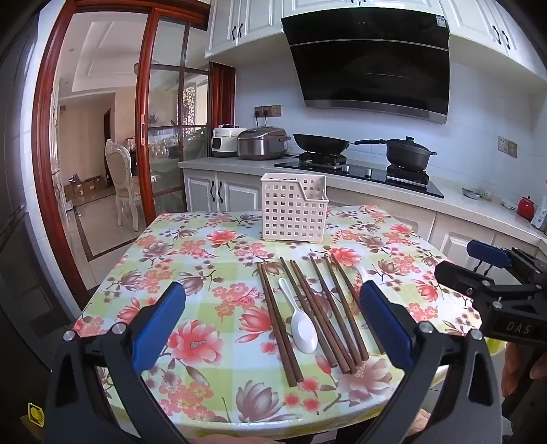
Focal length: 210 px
In reality, the white perforated utensil basket is 0.143 meters wide.
The range from the camera to the white perforated utensil basket is 0.458 meters.
The distance between the lens and the floral tablecloth table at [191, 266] is 0.392 meters.
